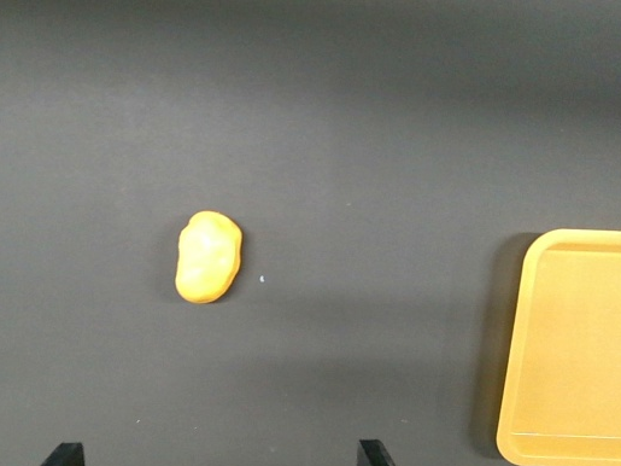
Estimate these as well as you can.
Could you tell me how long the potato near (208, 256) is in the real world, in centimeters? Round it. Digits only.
9
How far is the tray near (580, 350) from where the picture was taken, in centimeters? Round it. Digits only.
52
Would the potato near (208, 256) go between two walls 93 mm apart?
Yes.
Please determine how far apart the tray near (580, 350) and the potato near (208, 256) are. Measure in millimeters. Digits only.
426
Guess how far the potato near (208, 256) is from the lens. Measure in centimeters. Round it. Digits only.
46
